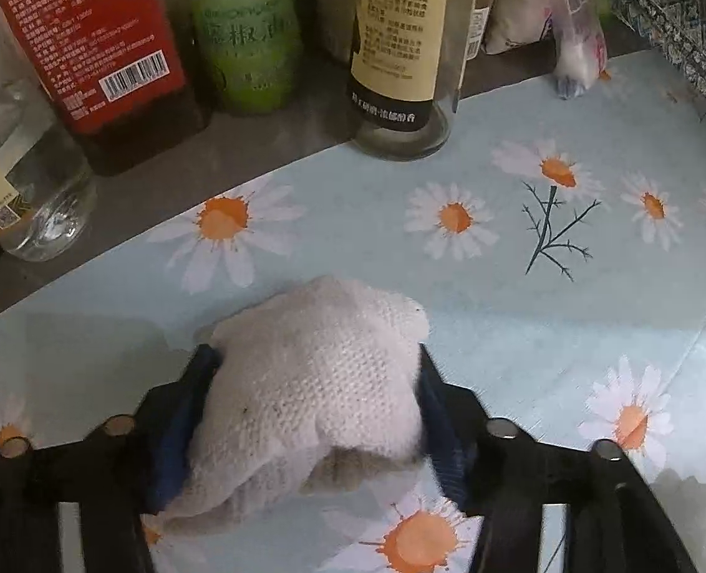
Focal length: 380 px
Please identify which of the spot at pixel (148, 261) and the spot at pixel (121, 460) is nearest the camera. The spot at pixel (121, 460)
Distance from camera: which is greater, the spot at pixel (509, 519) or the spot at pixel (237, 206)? The spot at pixel (237, 206)
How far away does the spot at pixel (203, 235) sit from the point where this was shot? 6.2 inches
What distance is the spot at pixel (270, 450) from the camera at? 3.2 inches
